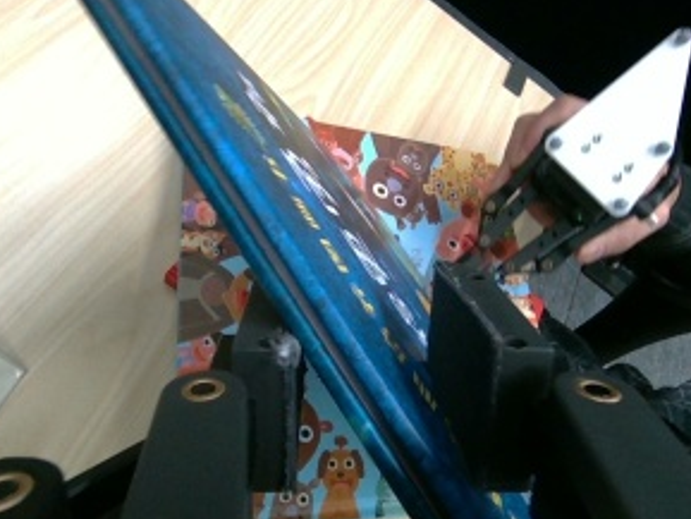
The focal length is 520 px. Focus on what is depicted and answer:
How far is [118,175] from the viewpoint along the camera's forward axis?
33.3cm

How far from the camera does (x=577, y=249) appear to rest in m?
0.327

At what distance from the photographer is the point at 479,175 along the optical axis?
428 millimetres

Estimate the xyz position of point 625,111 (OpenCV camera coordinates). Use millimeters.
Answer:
(139, -74, 264)

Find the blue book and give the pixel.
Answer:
(319, 223)

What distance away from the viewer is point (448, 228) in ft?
1.279

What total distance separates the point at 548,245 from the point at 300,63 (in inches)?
10.01

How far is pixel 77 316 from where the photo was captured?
0.949 feet

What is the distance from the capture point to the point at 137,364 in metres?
0.293

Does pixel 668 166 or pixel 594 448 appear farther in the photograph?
pixel 668 166

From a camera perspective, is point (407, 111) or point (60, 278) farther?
point (407, 111)

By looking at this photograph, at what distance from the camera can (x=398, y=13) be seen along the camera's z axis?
20.54 inches

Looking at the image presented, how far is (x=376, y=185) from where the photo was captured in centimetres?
37.9

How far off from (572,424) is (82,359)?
0.281 metres

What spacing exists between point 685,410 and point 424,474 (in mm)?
439

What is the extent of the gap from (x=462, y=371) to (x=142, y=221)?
0.943 ft

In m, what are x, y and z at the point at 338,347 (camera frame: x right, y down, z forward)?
(-0.001, 0.013, 0.079)

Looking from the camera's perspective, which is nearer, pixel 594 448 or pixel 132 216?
pixel 594 448
